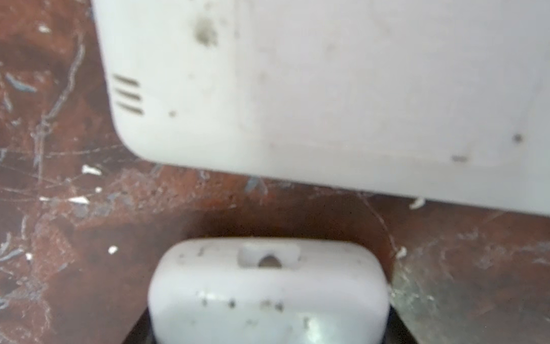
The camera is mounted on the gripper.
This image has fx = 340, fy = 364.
1. Estimate how far from the lens pixel (416, 283) is. Measure in inches.
Approx. 3.6 inches
2. What's the spatial distance between pixel (406, 289) and pixel (29, 230)? Measure in inches.
Approx. 4.3 inches
3. Need depth of pixel (5, 141) from the camera. Measure in inches.
Approx. 3.5 inches
4. Looking at this photo, what's the depth of pixel (515, 302)? Measure in inches.
Approx. 3.6 inches
5. Depth of pixel (225, 203) from the viewer? Measure in inches.
Approx. 3.5 inches
6. How far would I have to move to get from pixel (416, 283) to pixel (515, 302) in a straight line? Measure in inches.
Approx. 1.0 inches
7. please estimate depth for pixel (170, 270)
Measure in inches.
Approx. 3.2 inches
